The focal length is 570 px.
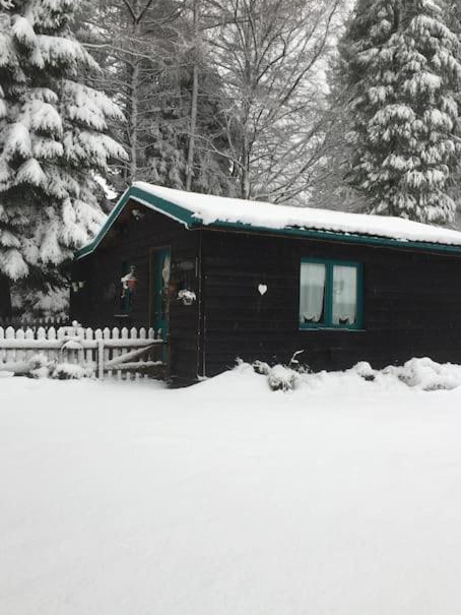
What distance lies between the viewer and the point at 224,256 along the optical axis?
11.0 metres

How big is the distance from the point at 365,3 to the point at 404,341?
703 inches

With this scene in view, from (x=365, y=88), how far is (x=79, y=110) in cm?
1292

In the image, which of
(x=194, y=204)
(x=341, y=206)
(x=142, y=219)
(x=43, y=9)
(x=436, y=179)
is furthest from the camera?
(x=341, y=206)

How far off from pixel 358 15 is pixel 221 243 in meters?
18.7

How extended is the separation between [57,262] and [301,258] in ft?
26.0

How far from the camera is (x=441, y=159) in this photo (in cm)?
2309

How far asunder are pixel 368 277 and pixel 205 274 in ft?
13.1

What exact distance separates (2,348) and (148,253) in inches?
164

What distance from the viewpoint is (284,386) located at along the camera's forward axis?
34.7 ft

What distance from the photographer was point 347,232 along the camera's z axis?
38.5ft

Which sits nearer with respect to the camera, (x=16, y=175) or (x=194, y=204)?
(x=194, y=204)

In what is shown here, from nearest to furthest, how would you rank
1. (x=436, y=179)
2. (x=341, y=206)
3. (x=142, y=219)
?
(x=142, y=219) → (x=436, y=179) → (x=341, y=206)

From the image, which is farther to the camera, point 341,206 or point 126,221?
point 341,206

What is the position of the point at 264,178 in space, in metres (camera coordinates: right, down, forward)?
(1.49, -5.65, 24.93)

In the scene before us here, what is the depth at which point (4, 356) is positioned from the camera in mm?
10982

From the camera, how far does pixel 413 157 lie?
2323cm

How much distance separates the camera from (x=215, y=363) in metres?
11.0

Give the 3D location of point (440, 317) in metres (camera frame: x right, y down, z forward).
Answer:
(5.07, 0.24, 13.89)

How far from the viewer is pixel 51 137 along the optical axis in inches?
652

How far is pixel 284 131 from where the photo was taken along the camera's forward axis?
24.0m

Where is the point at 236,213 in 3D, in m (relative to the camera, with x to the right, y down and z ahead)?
(0.10, -1.73, 10.55)

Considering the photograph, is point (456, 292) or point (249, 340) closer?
point (249, 340)
